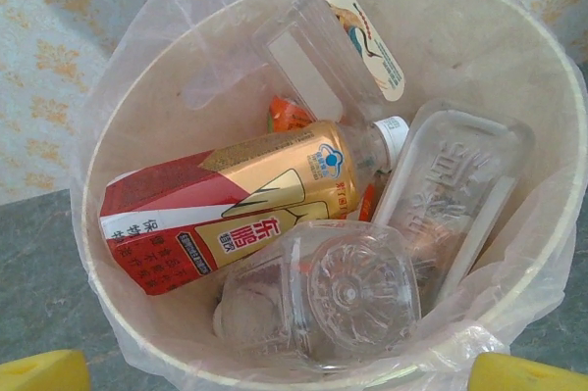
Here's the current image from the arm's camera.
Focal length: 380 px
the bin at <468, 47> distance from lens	234 millimeters
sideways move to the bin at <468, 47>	right 117 millimeters
